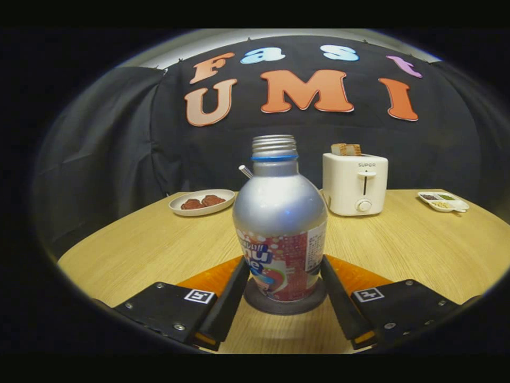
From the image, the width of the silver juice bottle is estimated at 61 millimeters.
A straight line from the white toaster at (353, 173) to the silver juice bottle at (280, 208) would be 290 millimeters long.
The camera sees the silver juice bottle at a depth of 99 millimeters.
